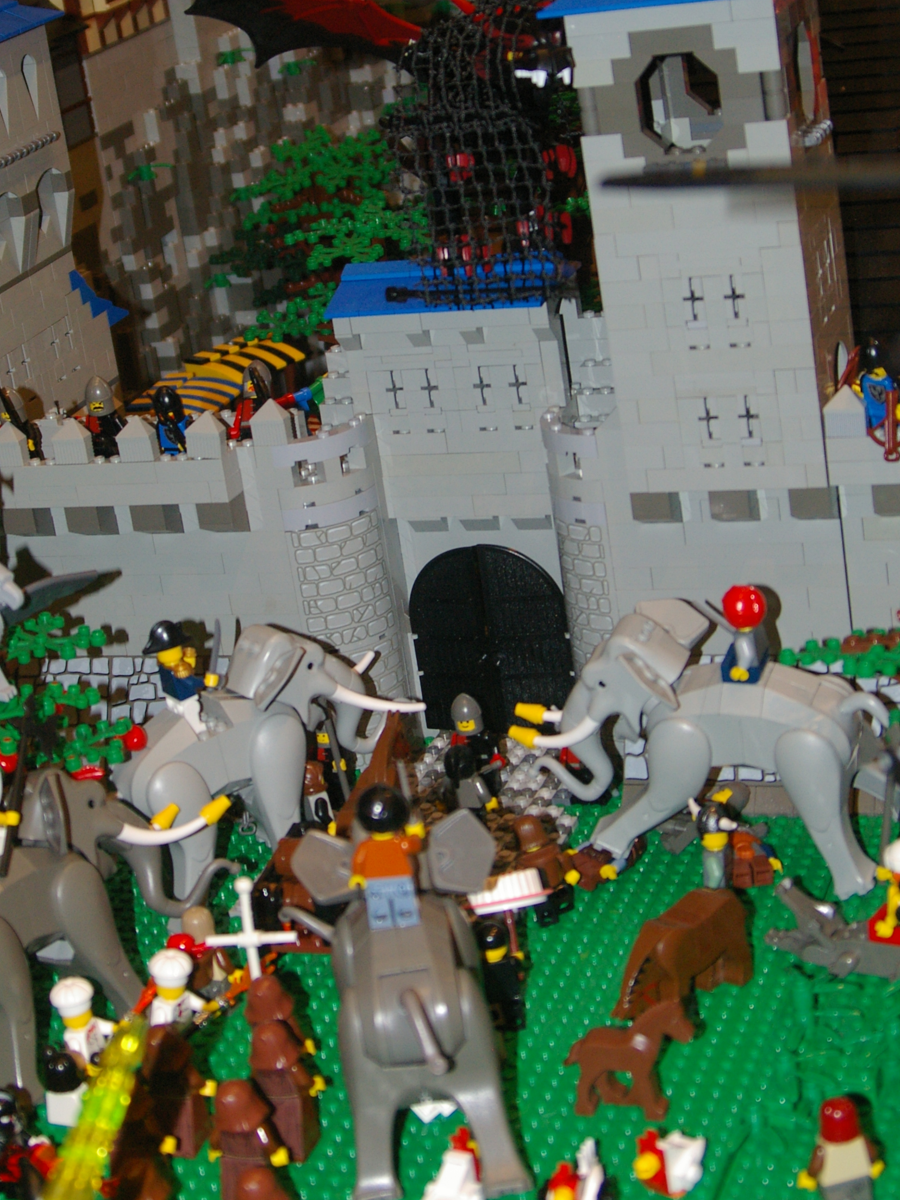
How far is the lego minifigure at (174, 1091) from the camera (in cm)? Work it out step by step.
Opposite edges: (158, 1025), (194, 1157)
Physical size ≈ 4.6 cm
Size in the image = sqrt((194 - 158)^2 + (1157 - 1025)^2) = 137 px
Focal length ≈ 2580 px
Depth = focal length * physical size / size in the image = 2580 * 4.6 / 137 = 86.6 cm
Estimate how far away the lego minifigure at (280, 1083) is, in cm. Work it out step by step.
Opposite edges: (257, 1024), (313, 1148)
Physical size ≈ 4.5 cm
Size in the image = sqrt((313 - 257)^2 + (1148 - 1024)^2) = 136 px
Depth = focal length * physical size / size in the image = 2580 * 4.5 / 136 = 85.4 cm
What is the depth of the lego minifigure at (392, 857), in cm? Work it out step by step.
Opposite edges: (391, 787), (384, 930)
Physical size ≈ 4.7 cm
Size in the image = sqrt((391 - 384)^2 + (930 - 787)^2) = 143 px
Depth = focal length * physical size / size in the image = 2580 * 4.7 / 143 = 84.8 cm
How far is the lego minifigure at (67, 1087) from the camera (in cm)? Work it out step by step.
Opposite edges: (64, 1049), (67, 1128)
Physical size ≈ 2.7 cm
Size in the image = sqrt((67 - 64)^2 + (1128 - 1049)^2) = 79 px
Depth = focal length * physical size / size in the image = 2580 * 2.7 / 79 = 88.2 cm
